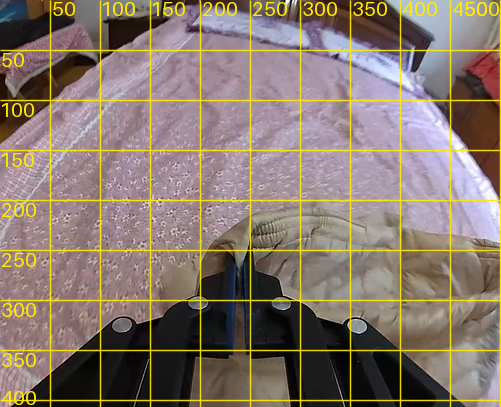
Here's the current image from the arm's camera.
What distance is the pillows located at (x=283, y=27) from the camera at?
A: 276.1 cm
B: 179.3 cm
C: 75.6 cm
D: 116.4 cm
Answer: D
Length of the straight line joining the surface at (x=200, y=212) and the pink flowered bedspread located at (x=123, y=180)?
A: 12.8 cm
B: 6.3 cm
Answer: A
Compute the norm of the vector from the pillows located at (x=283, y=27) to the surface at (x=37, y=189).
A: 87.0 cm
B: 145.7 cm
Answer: B
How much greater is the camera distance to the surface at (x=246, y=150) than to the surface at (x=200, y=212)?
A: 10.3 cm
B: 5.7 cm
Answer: A
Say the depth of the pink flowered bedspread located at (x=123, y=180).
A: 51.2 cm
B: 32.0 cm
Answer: B
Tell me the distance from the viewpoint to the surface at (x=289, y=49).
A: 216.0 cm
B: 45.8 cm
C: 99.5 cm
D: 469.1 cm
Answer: C
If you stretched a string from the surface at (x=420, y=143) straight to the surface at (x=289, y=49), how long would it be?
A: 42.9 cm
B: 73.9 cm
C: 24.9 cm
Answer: B
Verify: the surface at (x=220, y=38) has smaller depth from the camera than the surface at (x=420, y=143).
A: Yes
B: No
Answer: B
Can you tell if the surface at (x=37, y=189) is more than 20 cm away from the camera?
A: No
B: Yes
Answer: B
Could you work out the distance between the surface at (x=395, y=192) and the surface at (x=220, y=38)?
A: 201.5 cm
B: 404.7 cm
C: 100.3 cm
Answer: C
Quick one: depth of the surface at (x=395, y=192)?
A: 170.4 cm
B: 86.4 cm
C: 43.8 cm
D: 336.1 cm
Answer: C
